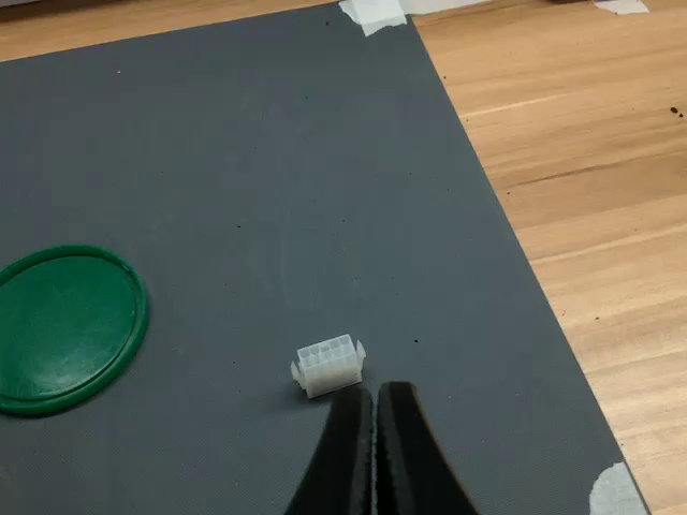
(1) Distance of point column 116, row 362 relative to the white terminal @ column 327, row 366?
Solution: 9.3cm or so.
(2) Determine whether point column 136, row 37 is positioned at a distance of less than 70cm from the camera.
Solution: Yes.
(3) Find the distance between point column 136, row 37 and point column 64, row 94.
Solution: 6.6cm
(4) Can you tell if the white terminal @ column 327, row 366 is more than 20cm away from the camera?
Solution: Yes.
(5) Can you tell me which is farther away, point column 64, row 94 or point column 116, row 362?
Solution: Point column 64, row 94 is further away.
